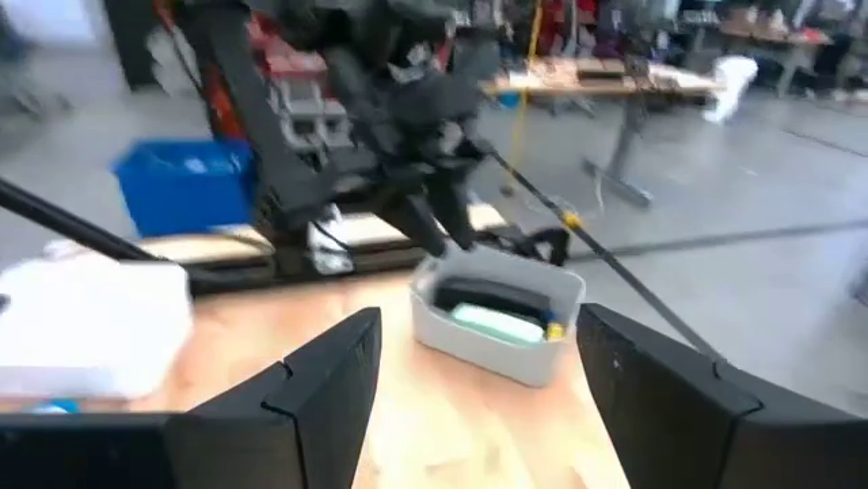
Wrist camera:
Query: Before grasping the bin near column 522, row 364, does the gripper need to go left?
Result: No
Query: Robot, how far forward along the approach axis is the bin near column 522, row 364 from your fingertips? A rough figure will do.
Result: 32 centimetres along the approach axis.
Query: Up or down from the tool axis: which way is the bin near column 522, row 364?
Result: Move the gripper down.
